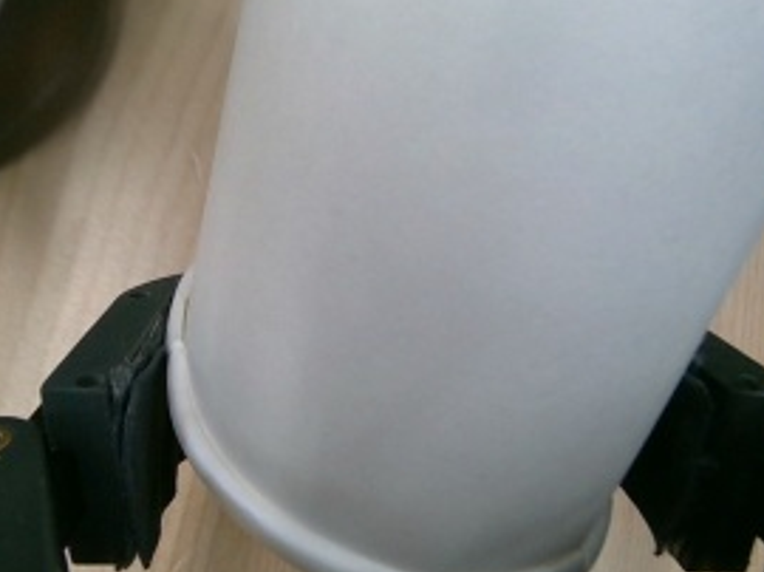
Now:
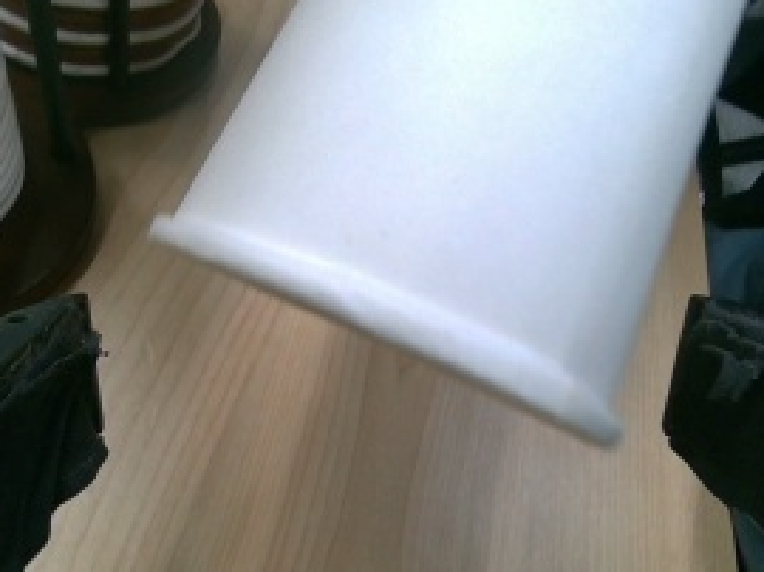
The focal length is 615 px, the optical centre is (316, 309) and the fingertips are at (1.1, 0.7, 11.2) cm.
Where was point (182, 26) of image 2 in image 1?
out of view
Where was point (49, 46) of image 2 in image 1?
out of view
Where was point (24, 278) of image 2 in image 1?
[35, 88]
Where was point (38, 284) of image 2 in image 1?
[54, 94]
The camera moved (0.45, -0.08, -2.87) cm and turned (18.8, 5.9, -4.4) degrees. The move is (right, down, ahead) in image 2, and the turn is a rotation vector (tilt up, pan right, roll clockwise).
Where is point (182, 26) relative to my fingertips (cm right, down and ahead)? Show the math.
In image 1: out of view, so can't triangulate
Depth ~ 22.5 cm
Right of the camera = (x - centre x) * depth / focal length = (182 - 316) * 22.5 / 615 = -4.9 cm
Down from the camera = (y - centre y) * depth / focal length = (26 - 309) * 22.5 / 615 = -10.4 cm
From the fingertips = (right, down, depth) - fingertips = (-4.9, -10.4, 22.5) - (1.1, 0.7, 11.2) = (-6.0, -11.1, 11.3) cm
Would closing now pinch that exact spot? no
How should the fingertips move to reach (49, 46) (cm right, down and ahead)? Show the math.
In image 1: out of view, so can't triangulate
Depth ~ 16.6 cm
Right of the camera = (x - centre x) * depth / focal length = (49 - 316) * 16.6 / 615 = -7.2 cm
Down from the camera = (y - centre y) * depth / focal length = (46 - 309) * 16.6 / 615 = -7.1 cm
From the fingertips = (right, down, depth) - fingertips = (-7.2, -7.1, 16.6) - (1.1, 0.7, 11.2) = (-8.3, -7.8, 5.4) cm
Would closing now pinch that exact spot? no
